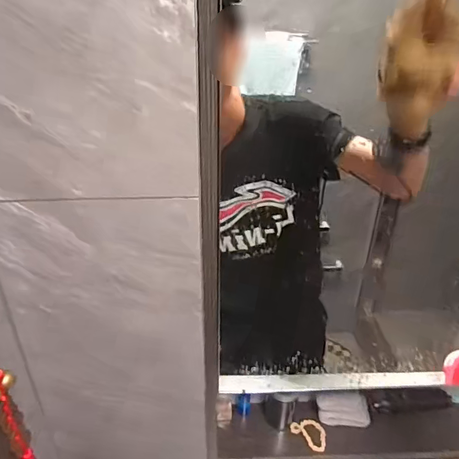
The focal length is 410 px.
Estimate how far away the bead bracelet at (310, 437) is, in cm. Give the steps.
Opposite edges: (291, 423), (324, 452)
Actual size ≈ 7.5 cm
Size in the image = √((324 − 291)² + (452 − 423)²) = 44 px
Depth = focal length × actual size / size in the image = 410 × 7.5 / 44 = 69.9 cm
